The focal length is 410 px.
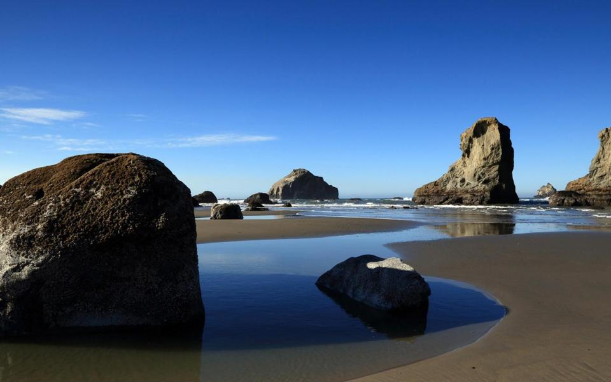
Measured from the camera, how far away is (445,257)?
11.5m

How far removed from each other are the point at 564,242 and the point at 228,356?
1386 cm

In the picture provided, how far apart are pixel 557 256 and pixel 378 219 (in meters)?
15.5

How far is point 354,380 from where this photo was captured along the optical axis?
425 centimetres

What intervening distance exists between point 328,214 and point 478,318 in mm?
29012

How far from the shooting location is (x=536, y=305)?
269 inches

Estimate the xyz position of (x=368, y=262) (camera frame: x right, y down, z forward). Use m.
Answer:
(1.17, 1.32, 7.67)

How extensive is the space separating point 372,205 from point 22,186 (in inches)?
2176

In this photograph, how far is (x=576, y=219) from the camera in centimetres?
2862

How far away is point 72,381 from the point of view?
4.25 meters

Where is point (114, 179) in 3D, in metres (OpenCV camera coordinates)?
(-2.73, -0.17, 5.92)

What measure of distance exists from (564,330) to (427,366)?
2387 mm

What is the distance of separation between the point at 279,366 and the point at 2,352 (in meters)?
3.35

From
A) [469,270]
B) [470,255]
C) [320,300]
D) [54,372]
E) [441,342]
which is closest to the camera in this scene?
[54,372]

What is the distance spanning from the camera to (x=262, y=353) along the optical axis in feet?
16.2

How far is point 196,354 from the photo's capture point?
16.1 ft

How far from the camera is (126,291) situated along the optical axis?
5719 mm

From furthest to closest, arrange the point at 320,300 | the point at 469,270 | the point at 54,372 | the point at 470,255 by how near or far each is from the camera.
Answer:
the point at 470,255
the point at 469,270
the point at 320,300
the point at 54,372

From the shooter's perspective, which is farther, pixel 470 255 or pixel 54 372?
pixel 470 255

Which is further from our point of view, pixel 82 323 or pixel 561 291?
pixel 561 291

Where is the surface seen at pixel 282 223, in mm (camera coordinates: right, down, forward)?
(-1322, 1865, 23578)

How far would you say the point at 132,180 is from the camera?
5.88 m

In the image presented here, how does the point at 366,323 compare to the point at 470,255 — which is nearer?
the point at 366,323
